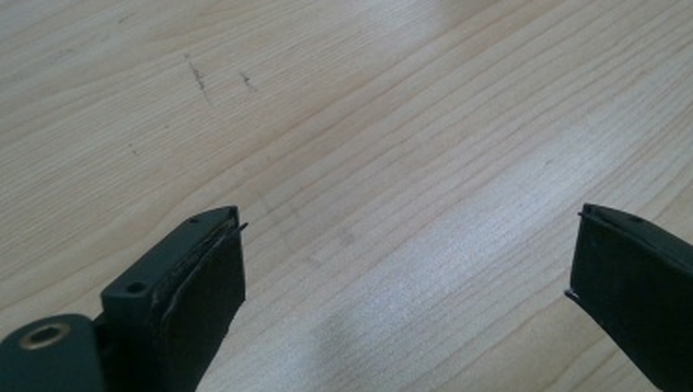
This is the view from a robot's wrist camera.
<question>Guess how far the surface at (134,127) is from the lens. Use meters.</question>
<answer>About 0.204 m.</answer>
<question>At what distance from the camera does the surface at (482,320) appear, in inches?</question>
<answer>Its depth is about 5.4 in.</answer>
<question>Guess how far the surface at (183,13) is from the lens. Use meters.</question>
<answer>0.237 m from the camera.</answer>
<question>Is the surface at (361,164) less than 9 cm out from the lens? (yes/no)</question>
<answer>No</answer>
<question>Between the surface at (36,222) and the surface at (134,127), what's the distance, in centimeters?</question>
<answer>Looks like 6.1 cm.</answer>
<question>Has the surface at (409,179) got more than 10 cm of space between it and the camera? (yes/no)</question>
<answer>Yes</answer>
